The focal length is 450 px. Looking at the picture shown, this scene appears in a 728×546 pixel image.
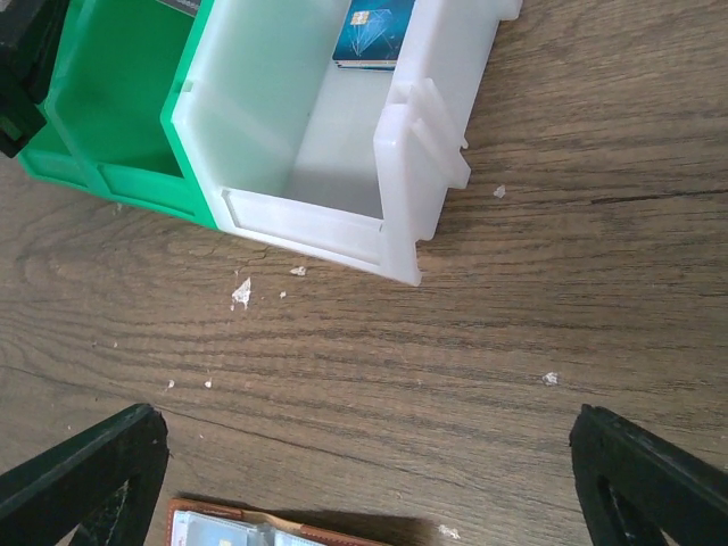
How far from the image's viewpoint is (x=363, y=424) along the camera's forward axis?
216 millimetres

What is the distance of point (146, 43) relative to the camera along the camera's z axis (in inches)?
11.43

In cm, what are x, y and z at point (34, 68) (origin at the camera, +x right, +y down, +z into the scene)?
(-15.6, -9.7, 20.9)

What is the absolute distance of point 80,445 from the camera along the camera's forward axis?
71 mm

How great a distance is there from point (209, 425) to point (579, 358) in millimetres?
204

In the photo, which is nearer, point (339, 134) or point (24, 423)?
point (339, 134)

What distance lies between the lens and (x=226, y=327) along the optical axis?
0.271 metres

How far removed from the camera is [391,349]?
0.711 ft

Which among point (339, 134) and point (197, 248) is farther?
point (197, 248)

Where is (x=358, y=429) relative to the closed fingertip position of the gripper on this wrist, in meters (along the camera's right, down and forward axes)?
(-0.003, 0.042, 0.121)

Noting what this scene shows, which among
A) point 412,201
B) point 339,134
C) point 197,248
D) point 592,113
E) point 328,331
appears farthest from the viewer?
point 197,248

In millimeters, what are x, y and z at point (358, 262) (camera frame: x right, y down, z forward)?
(-1, -5, 193)

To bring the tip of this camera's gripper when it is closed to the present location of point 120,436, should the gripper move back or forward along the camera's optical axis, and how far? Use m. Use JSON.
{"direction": "back", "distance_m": 0.017}

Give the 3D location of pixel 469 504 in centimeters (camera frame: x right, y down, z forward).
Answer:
(4.5, 9.8, 18.6)

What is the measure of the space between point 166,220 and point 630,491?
31.8cm

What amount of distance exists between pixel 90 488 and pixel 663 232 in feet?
0.650

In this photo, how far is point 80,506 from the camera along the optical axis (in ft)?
0.224

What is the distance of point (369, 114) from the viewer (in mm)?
252

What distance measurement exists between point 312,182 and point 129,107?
14.1cm

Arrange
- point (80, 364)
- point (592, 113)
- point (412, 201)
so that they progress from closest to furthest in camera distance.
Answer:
1. point (412, 201)
2. point (592, 113)
3. point (80, 364)

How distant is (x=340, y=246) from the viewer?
0.198 meters

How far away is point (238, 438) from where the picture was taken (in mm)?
250

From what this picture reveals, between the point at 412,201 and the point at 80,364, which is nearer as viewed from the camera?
the point at 412,201

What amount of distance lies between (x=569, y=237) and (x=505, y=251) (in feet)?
0.088

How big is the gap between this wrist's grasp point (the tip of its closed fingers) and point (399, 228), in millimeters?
89

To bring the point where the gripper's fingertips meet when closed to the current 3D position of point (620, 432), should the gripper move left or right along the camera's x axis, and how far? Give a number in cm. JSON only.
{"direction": "right", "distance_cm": 4.5}

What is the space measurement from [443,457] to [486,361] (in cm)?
4.7
